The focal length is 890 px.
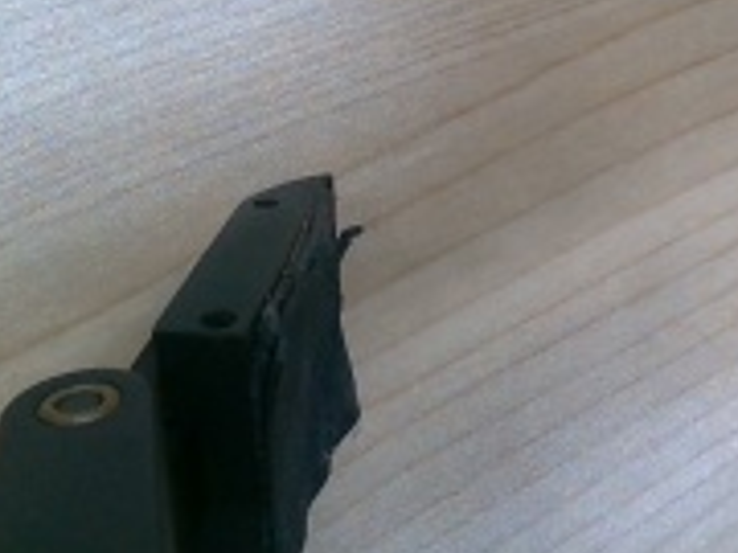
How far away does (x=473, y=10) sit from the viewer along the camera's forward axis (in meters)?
0.122

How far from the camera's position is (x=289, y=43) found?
116 mm

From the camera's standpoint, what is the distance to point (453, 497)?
0.406ft

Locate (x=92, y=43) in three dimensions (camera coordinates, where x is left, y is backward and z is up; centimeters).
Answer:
(3.3, -10.9, 2.8)

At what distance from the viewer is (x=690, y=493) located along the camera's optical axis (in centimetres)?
13.4

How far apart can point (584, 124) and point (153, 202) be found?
0.202 feet

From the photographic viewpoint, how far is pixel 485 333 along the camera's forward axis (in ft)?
0.408

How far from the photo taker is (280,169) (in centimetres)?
11.6

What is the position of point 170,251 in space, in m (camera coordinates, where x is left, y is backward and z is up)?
(0.024, -0.113, 0.003)

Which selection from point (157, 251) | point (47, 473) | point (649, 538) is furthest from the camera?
point (649, 538)

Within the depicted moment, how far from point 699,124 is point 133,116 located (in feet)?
0.273

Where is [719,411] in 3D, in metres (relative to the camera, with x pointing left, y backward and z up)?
(-0.055, -0.135, -0.021)

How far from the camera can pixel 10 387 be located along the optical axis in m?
0.109

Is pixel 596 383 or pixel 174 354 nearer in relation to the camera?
pixel 174 354

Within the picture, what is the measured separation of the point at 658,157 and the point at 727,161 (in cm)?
1.3

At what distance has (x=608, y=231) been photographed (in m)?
0.129

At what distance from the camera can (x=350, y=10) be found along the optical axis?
118 millimetres

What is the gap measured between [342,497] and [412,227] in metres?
0.037

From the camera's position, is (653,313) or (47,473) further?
(653,313)

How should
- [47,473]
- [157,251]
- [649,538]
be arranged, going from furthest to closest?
1. [649,538]
2. [157,251]
3. [47,473]

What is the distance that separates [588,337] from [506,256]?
18 mm

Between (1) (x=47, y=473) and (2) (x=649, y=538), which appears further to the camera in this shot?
(2) (x=649, y=538)
